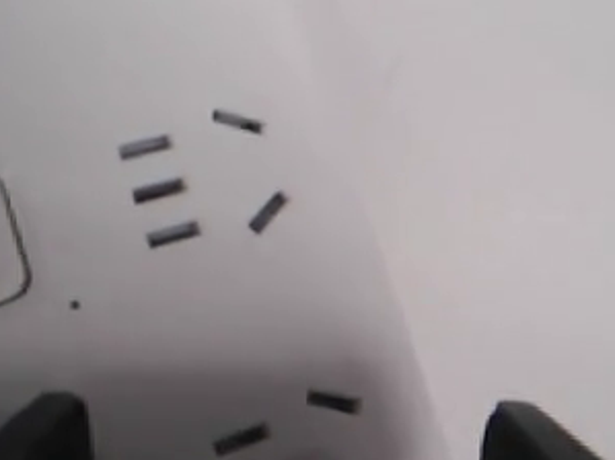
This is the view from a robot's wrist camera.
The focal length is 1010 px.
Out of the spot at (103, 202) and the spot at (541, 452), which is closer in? spot at (541, 452)
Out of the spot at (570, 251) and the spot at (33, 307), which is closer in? spot at (33, 307)
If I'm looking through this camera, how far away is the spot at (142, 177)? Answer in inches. 5.2
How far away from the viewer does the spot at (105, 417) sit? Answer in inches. 4.9
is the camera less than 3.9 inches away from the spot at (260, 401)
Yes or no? no
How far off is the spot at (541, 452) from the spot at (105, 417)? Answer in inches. 2.1
